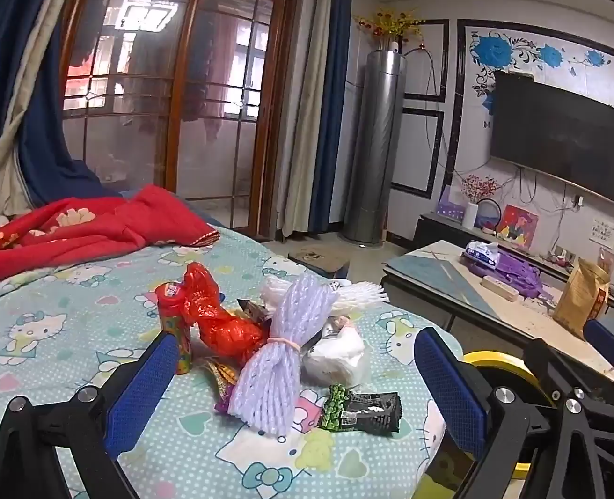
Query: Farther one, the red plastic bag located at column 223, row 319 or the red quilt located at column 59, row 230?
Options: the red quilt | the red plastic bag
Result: the red quilt
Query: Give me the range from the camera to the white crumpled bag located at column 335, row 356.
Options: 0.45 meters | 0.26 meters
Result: 0.26 meters
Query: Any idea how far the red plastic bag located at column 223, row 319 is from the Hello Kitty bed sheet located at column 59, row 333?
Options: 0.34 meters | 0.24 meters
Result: 0.24 meters
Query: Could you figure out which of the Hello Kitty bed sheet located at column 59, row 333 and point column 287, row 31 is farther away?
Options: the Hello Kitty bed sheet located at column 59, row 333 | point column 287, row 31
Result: point column 287, row 31
